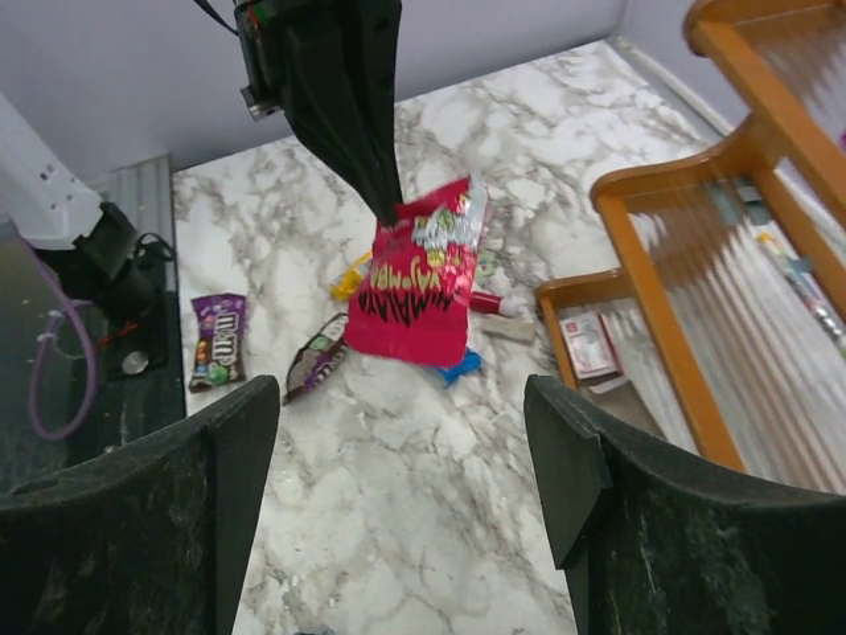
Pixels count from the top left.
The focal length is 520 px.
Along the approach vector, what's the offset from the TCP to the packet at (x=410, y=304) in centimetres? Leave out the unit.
10
